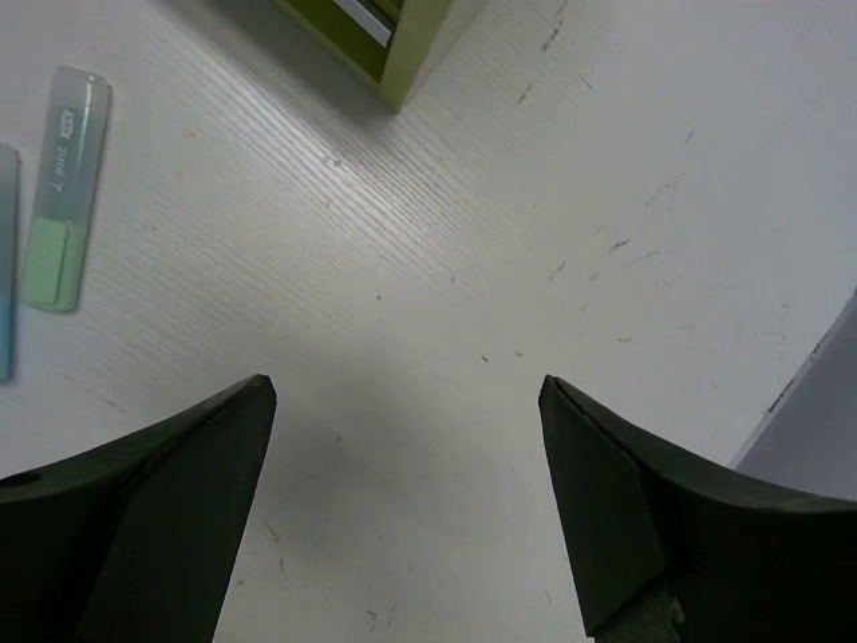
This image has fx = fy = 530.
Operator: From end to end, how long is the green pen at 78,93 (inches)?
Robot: 4.6 in.
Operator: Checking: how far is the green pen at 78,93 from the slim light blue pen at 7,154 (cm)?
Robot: 4.6 cm.
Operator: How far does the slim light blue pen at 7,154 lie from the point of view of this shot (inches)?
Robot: 10.0 in.
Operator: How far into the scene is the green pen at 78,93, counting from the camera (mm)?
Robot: 252 mm.
